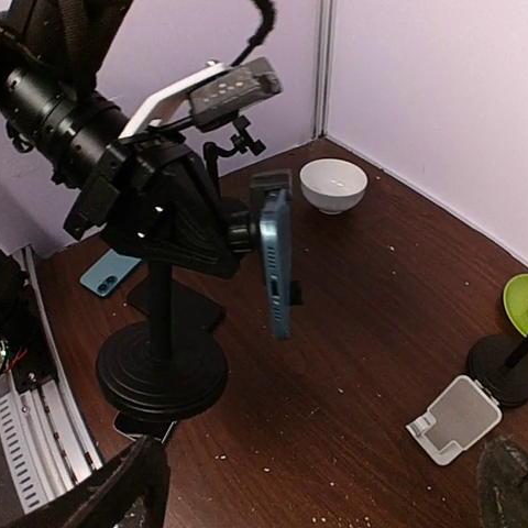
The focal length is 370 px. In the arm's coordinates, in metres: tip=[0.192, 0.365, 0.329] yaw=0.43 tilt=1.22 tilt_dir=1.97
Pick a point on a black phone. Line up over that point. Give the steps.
Black phone: pixel (128, 426)
Spot straight below the gripper: below the picture
Error right in the picture: about -0.209 m
Error up in the picture: about 0.109 m
Picture right, in the arm's axes = (cos(yaw), sin(yaw)) = (cos(0.43), sin(0.43)) = (0.909, 0.417)
Picture up, in the arm's axes = (-sin(yaw), cos(yaw)) = (-0.417, 0.909)
Move = error right * picture right + error up * picture up = -0.209 * (0.909, 0.417) + 0.109 * (-0.417, 0.909) = (-0.235, 0.012) m
New position = tip + move = (0.192, 0.365) + (-0.235, 0.012) = (-0.043, 0.377) m
Length of the move = sqrt((-0.235)^2 + 0.012^2) = 0.235 m
Lined up before the move (within 0.02 m)? 0.235 >= 0.02, so no
